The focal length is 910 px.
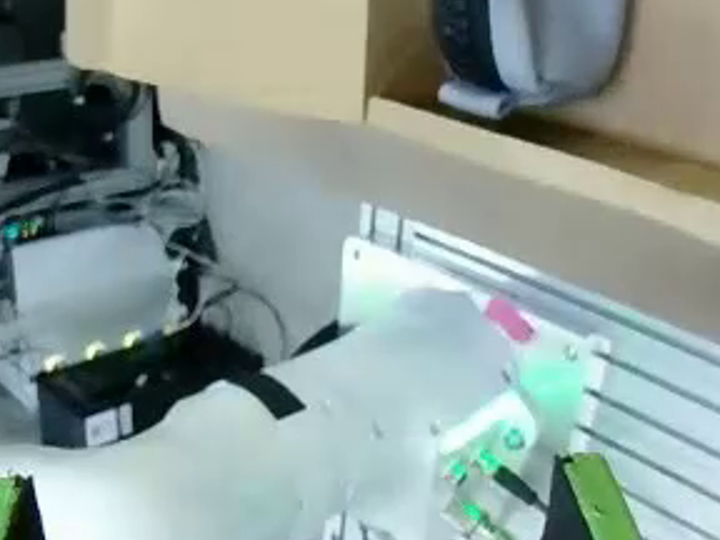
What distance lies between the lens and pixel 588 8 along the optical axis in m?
0.36

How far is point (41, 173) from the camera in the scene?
6.533ft

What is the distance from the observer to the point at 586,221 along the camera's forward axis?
429 millimetres

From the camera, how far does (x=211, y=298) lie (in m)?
2.35

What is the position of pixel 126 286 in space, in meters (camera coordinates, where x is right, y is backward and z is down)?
(-0.555, -2.130, 0.040)

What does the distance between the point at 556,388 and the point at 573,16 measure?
330 mm

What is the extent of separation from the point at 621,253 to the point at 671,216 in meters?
0.11

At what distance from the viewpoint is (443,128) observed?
36.9 cm

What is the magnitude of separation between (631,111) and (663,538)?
33.6 centimetres

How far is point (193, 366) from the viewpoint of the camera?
2146mm

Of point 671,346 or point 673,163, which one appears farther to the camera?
point 671,346

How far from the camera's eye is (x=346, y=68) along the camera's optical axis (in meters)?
0.39

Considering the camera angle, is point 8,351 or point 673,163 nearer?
point 673,163

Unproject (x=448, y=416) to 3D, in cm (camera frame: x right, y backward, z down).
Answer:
(6.1, -60.8, 9.8)

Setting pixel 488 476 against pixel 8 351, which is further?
pixel 8 351

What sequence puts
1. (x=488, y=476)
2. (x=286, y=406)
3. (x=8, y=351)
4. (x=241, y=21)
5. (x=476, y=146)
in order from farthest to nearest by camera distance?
(x=8, y=351) > (x=488, y=476) > (x=286, y=406) > (x=241, y=21) > (x=476, y=146)

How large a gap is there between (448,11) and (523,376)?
1.165ft

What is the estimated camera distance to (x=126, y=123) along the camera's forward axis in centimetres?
210.2

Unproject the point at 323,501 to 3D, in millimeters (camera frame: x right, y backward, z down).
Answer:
(-20, -552, 143)

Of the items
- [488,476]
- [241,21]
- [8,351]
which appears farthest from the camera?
[8,351]

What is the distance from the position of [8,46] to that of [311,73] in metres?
1.74

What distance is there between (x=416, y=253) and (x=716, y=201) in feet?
1.33

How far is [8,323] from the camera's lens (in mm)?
1989
